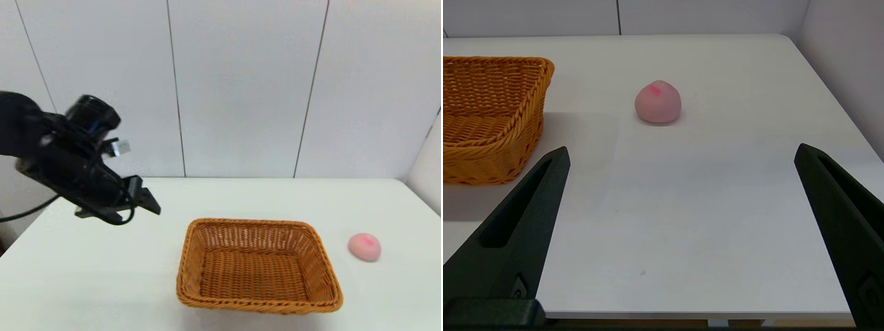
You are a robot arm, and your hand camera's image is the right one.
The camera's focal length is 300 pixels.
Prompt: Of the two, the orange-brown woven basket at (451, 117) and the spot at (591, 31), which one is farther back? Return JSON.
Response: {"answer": "spot at (591, 31)"}

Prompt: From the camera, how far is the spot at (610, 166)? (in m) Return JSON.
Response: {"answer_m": 0.364}

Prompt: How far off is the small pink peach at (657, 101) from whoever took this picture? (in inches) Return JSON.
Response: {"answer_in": 15.5}

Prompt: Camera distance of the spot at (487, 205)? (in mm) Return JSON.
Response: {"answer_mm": 323}

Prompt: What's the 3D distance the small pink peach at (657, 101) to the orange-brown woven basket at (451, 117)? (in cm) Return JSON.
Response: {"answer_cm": 31.5}

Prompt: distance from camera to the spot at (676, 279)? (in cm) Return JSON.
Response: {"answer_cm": 26.3}

